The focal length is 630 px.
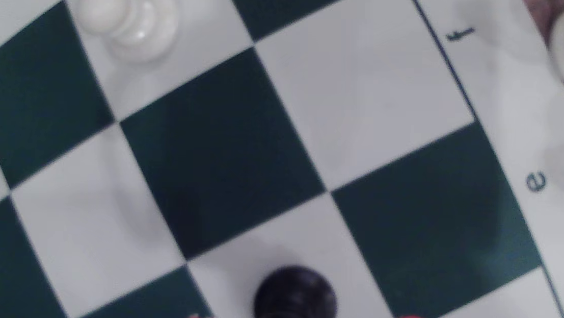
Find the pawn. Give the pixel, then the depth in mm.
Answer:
(293, 316), 117 mm

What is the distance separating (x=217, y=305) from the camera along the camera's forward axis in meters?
0.144

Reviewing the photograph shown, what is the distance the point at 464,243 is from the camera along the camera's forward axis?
0.136 m

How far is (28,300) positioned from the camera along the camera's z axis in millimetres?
151

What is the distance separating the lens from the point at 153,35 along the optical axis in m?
0.135

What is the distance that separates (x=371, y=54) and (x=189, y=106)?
0.140 feet

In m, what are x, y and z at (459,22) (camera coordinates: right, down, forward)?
(0.039, -0.031, 0.134)

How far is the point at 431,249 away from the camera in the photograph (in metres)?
0.137

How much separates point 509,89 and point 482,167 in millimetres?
19

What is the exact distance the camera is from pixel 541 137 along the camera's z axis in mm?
132

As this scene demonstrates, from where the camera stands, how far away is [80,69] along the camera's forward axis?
147 mm

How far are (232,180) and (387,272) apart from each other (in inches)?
1.60

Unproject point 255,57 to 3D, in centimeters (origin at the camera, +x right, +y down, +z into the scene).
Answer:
(-0.6, -2.3, 14.1)

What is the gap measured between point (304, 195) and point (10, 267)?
0.269 feet

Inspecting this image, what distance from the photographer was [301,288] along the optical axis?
5.28 inches
